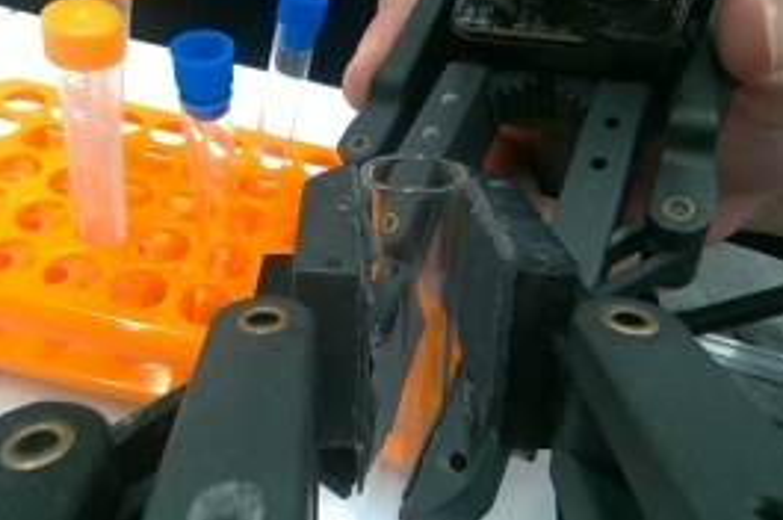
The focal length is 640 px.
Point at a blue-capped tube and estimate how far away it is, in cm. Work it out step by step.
Pixel: (202, 48)
Edge pixels: (190, 155), (237, 151)
Size in the image = sqrt((237 - 190)**2 + (155 - 151)**2) = 47 px
Actual size ~ 1.3 cm
Distance from the camera = focal length * actual size / size in the image = 640 * 1.3 / 47 = 17.7 cm
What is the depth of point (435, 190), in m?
0.09
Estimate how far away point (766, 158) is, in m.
0.17
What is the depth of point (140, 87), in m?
0.40
